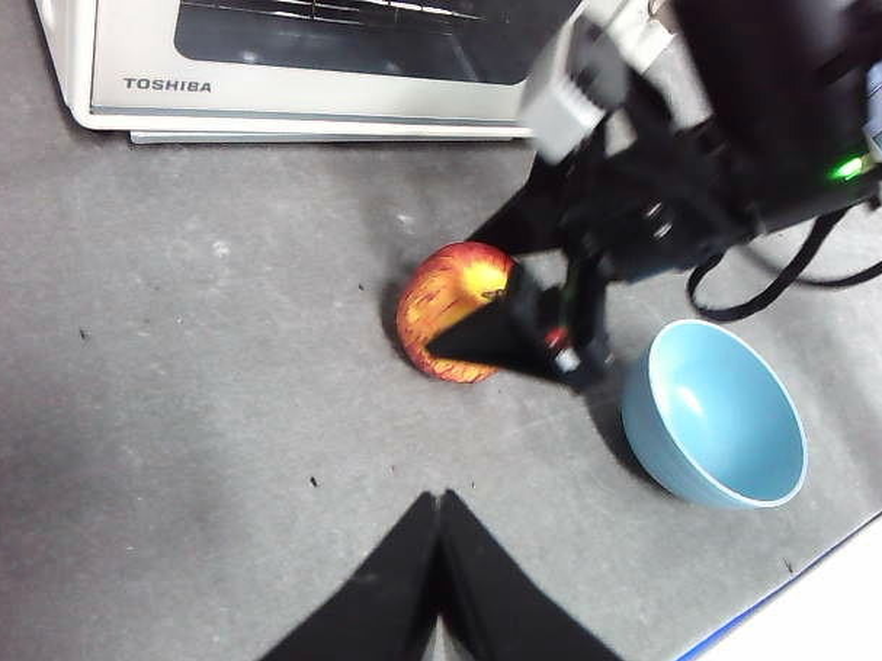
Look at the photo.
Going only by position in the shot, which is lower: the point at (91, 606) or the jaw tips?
In the shot, the point at (91, 606) appears lower than the jaw tips.
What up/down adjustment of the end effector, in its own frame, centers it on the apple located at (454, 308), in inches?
Move the gripper 1.1 in down.
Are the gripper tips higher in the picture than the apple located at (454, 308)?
No.
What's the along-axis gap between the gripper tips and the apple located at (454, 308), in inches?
Something like 8.6 in.
